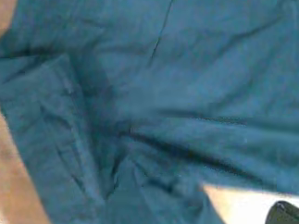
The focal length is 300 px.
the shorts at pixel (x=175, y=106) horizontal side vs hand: right
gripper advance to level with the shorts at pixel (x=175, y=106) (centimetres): 33
